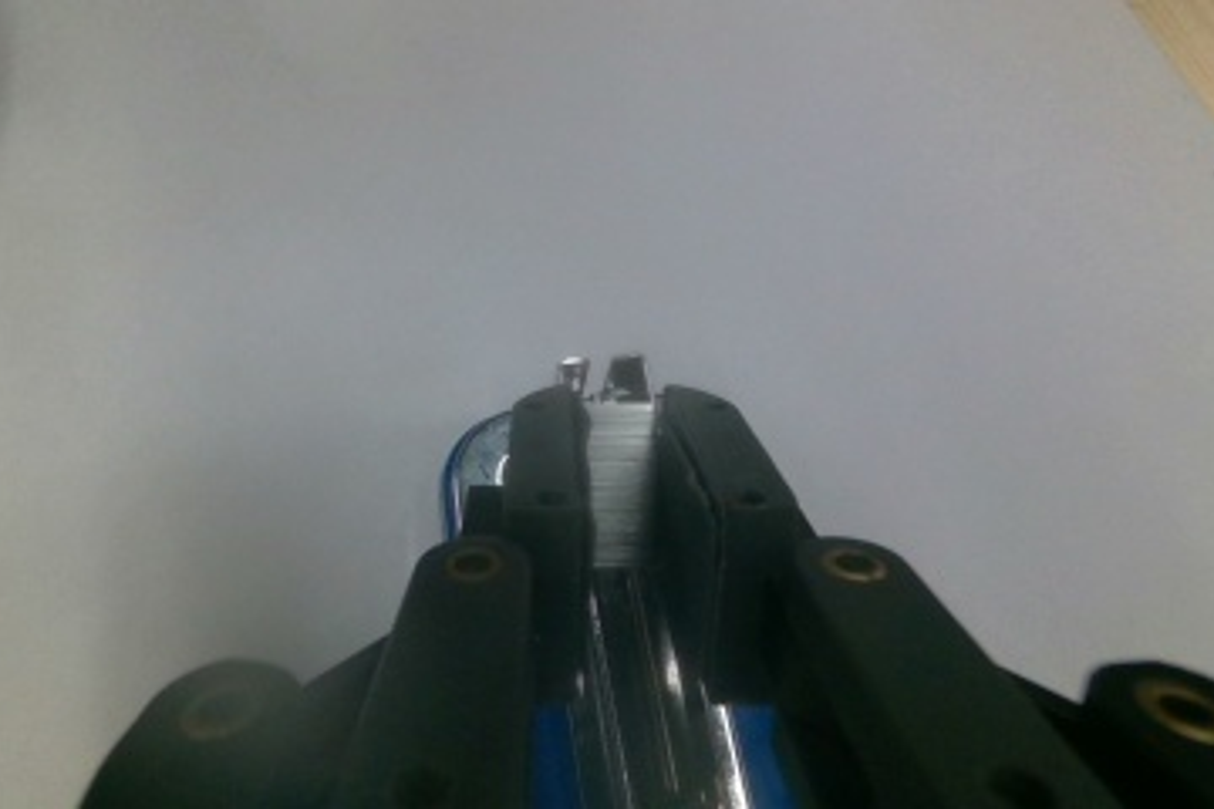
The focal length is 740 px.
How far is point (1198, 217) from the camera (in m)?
0.187
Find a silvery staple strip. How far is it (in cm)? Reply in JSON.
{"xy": [615, 473], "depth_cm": 9.7}
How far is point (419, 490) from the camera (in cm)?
14.9
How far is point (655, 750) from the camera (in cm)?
8.9
